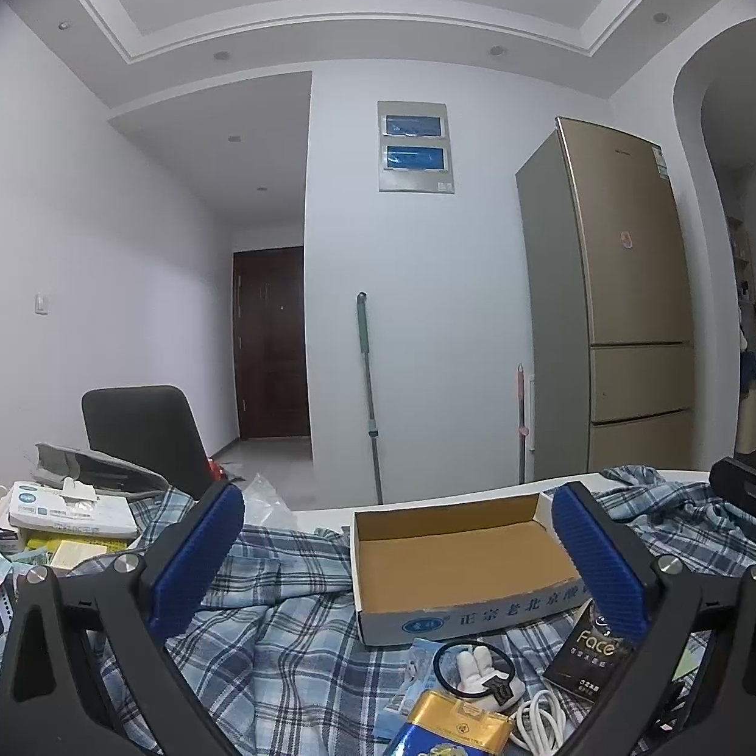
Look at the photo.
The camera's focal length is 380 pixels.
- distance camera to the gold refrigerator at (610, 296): 104.5cm
